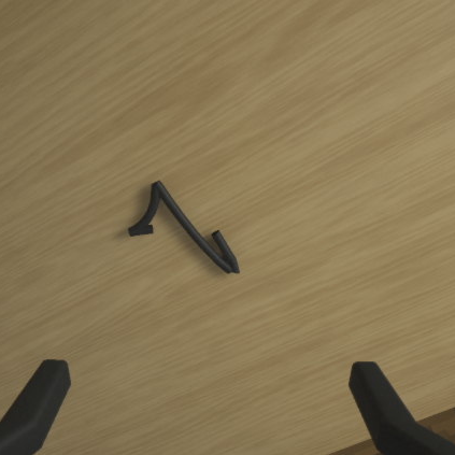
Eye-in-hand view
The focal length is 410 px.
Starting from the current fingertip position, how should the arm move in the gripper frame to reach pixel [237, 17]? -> right: 12mm; up: 109mm; forward: 117mm
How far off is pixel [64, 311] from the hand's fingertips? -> 160mm
